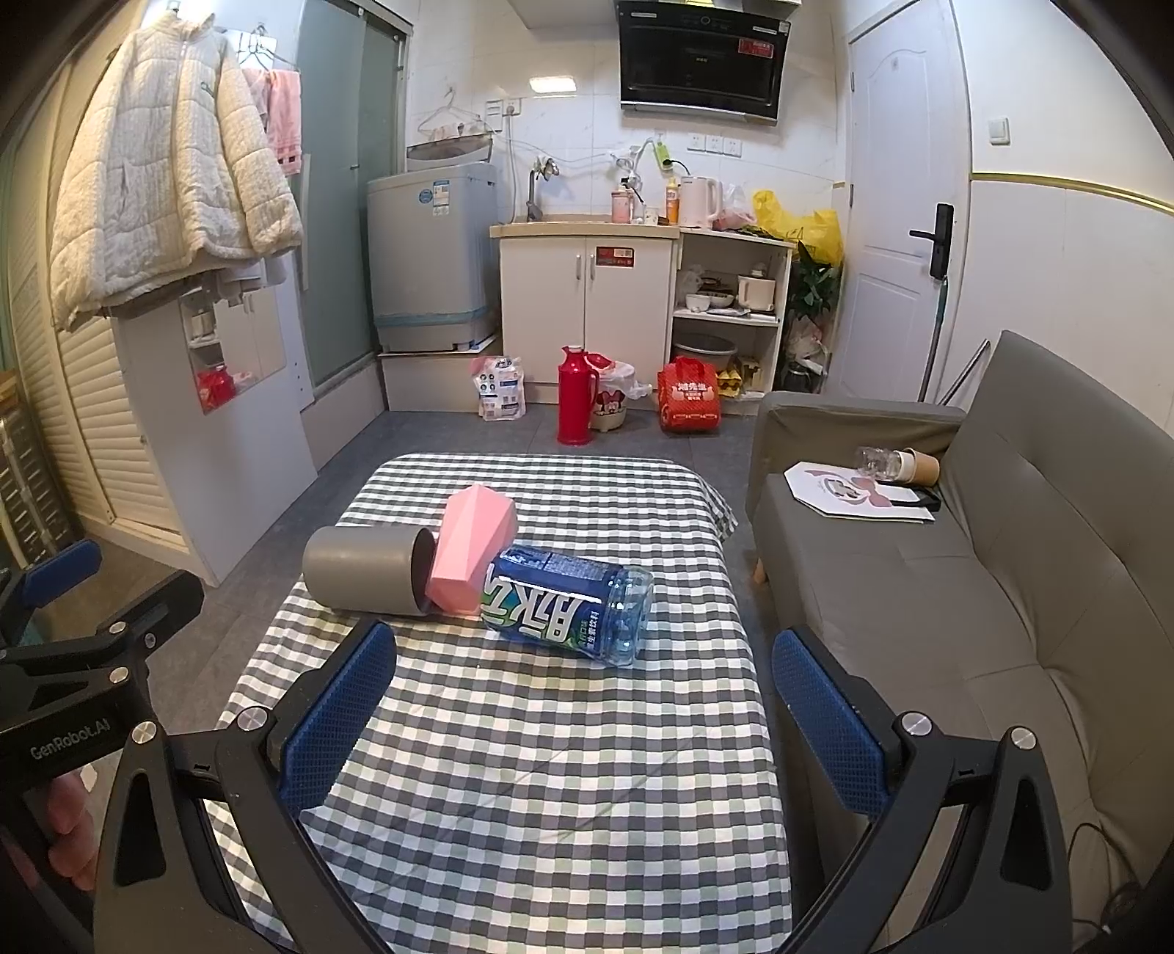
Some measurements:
Down or up in the picture: which way must the red flask go to end up at the blue-labelled plastic bottle?
(A) up
(B) down
Answer:
B
Hey, can you tell me if the blue-labelled plastic bottle is narrower than 8.4 centimetres?
(A) Yes
(B) No
Answer:
A
With respect to the camera, is the blue-labelled plastic bottle moved farther or closer when it's brought to the red flask?
(A) closer
(B) farther
Answer:
B
